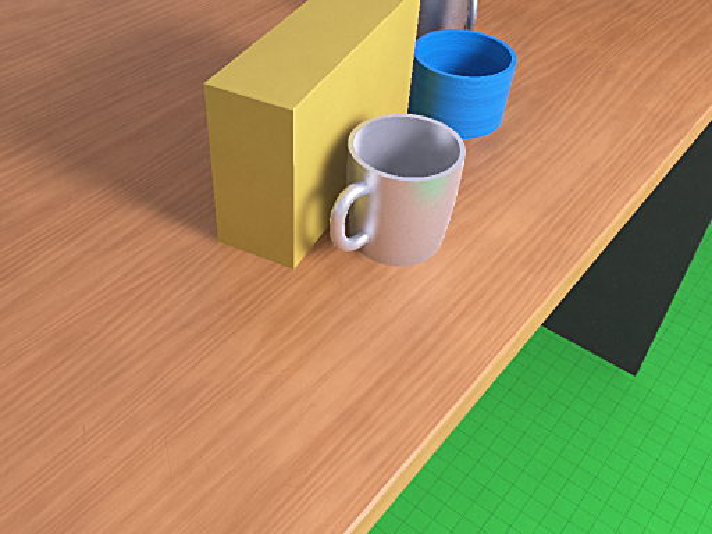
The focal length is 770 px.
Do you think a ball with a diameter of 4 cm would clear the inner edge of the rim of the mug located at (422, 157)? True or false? true
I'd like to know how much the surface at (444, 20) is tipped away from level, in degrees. 90
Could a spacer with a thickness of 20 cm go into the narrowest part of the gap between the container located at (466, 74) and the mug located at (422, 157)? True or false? false
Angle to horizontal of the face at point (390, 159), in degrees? 86
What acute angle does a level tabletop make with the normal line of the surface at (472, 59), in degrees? 2
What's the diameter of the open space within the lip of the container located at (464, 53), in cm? 8
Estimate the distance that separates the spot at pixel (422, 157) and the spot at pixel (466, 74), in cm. 20
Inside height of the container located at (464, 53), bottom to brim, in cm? 5
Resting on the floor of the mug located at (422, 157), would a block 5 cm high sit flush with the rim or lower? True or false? true
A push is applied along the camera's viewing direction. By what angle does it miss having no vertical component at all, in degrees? 43
